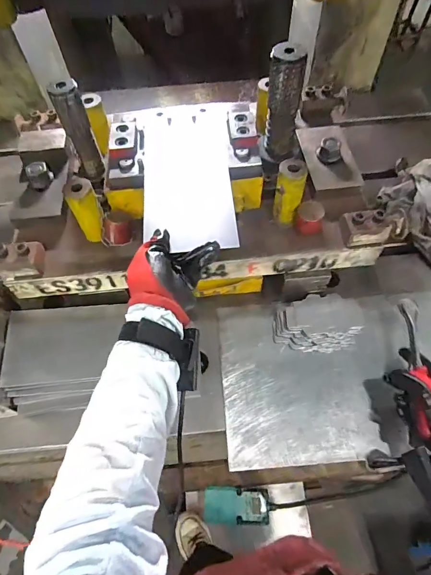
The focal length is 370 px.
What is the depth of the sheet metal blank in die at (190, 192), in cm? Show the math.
Edge pixels: (190, 116), (190, 250)
Physical span ~ 19.2 cm
Span in the image = 250 - 116 = 134 px
Depth = focal length * physical span / span in the image = 370 * 19.2 / 134 = 53.0 cm
